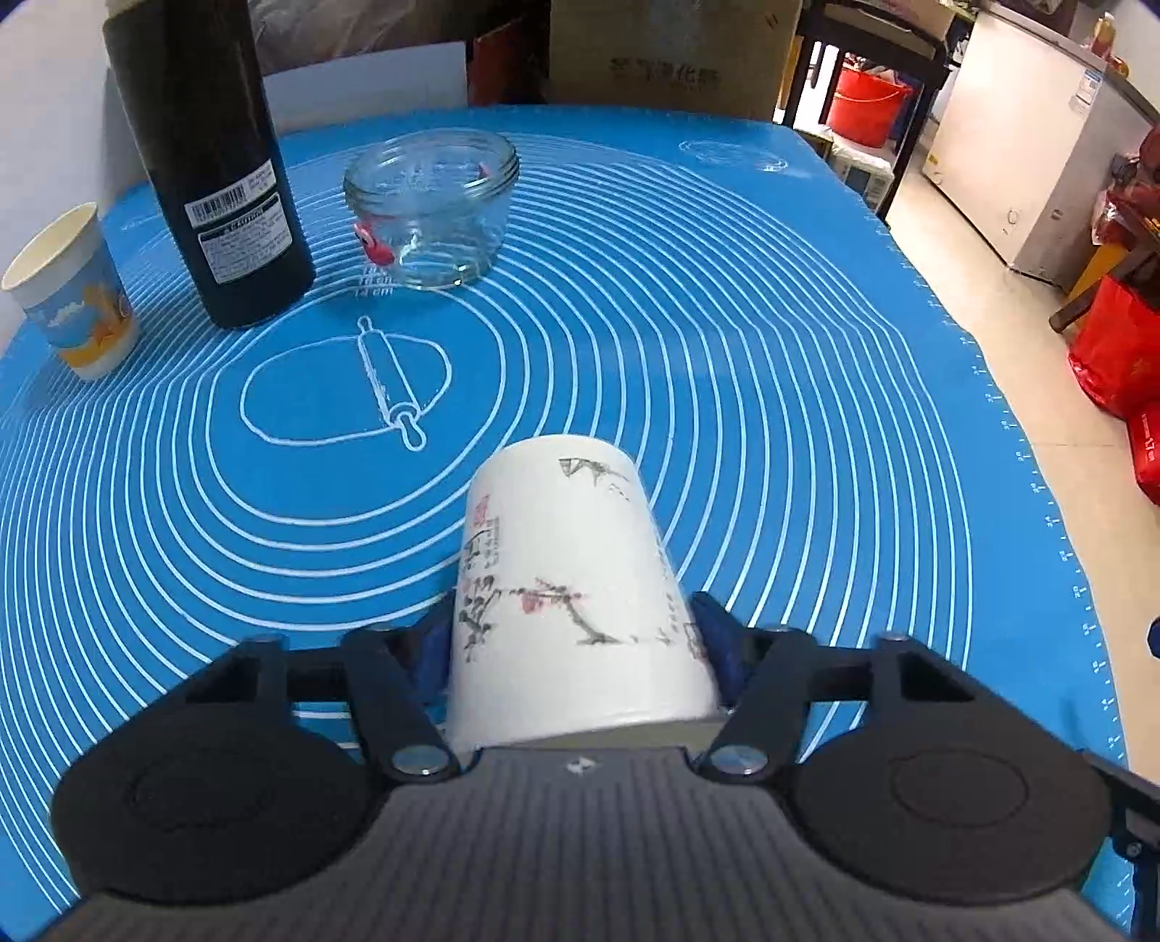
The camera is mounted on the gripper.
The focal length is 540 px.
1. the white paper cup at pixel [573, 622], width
49 mm
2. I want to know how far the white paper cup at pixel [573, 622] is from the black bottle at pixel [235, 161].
Best guess: 228 mm.
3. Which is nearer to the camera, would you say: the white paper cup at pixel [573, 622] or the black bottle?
The white paper cup, it seems.
